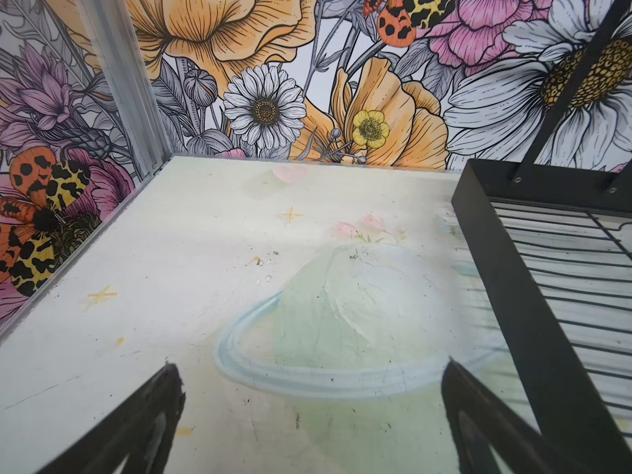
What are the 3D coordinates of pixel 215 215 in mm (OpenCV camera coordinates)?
(-122, -24, 319)

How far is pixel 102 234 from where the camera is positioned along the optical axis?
29.0cm

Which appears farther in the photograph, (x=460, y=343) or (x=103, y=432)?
(x=460, y=343)

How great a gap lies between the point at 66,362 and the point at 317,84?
396mm

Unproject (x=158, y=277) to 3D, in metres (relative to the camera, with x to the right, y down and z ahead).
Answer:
(-0.149, 0.036, 0.251)

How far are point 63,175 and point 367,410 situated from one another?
39.5 centimetres

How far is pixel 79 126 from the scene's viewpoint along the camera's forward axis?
1.052ft

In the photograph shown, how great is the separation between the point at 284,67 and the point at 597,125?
474 mm

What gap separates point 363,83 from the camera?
0.380 m

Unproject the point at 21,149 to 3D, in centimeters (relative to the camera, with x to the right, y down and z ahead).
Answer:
(-29.5, -8.2, 25.9)

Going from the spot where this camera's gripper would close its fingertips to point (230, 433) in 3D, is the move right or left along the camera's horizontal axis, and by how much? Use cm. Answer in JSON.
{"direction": "left", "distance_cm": 5.2}

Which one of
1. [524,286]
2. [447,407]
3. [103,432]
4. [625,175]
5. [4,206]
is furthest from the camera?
[625,175]

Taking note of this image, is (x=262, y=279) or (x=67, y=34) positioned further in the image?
(x=67, y=34)

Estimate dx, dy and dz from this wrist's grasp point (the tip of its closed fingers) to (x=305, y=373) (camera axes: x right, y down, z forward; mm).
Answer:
(-6, 45, 101)

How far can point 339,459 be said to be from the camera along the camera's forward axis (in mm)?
164

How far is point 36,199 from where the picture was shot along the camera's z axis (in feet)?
0.912

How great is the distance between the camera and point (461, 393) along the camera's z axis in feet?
0.289

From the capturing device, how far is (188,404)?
0.180 meters

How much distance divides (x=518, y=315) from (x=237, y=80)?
42.2 cm

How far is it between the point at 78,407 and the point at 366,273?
0.772 ft

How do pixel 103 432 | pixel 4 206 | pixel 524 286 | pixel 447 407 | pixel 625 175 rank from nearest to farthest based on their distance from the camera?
pixel 103 432 < pixel 447 407 < pixel 524 286 < pixel 4 206 < pixel 625 175

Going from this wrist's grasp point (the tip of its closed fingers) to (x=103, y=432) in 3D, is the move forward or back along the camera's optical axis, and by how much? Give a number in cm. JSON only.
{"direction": "back", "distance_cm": 3.2}

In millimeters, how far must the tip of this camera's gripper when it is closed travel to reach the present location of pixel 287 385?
109

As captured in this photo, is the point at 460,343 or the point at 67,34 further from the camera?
the point at 67,34

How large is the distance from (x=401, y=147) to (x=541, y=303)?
0.324 m

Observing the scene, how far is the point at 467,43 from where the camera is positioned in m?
0.343

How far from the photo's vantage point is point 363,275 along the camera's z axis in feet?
0.865
